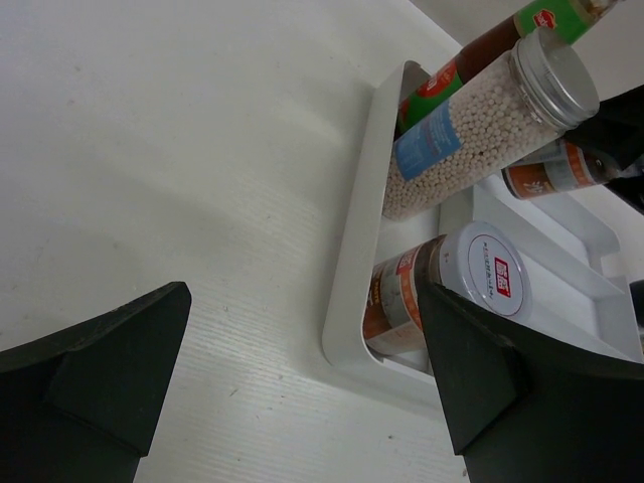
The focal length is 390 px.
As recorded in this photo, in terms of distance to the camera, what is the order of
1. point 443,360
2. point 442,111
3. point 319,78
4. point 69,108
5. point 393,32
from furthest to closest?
point 393,32 > point 319,78 > point 442,111 > point 69,108 > point 443,360

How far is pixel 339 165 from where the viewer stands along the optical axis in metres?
0.31

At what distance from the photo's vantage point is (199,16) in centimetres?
28.8

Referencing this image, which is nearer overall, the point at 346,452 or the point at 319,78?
the point at 346,452

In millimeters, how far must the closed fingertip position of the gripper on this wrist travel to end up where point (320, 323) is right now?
109

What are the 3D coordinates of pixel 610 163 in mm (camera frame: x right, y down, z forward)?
(207, -59, 272)

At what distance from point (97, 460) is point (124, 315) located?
0.04 meters

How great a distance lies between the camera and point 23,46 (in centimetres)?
21.4

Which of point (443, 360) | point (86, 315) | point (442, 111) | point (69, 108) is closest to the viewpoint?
point (443, 360)

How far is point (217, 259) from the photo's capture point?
0.23 metres

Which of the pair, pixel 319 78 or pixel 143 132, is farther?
pixel 319 78

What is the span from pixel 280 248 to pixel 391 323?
0.280ft

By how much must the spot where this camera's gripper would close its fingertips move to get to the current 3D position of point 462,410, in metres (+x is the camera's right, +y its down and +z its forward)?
(0.045, 0.028, -0.043)

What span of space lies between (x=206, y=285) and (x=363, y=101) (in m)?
0.23

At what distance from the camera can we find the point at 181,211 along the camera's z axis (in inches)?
9.03

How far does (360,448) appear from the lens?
0.782 ft

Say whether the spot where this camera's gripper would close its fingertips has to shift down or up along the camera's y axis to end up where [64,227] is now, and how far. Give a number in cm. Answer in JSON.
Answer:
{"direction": "up", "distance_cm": 2.6}

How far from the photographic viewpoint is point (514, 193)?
1.197 feet

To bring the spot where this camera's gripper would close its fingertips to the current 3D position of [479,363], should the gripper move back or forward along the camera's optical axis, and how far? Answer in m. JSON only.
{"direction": "back", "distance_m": 0.055}

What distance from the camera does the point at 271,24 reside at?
32.6 centimetres

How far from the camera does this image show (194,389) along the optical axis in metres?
0.20

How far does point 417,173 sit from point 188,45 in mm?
183

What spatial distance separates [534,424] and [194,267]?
0.19 metres

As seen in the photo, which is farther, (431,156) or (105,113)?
(431,156)

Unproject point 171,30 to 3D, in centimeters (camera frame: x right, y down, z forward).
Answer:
(-9.9, -15.0, 27.0)

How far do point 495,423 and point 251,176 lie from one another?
21.4 centimetres

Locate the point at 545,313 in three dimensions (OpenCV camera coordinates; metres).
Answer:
(0.221, 0.063, 0.372)
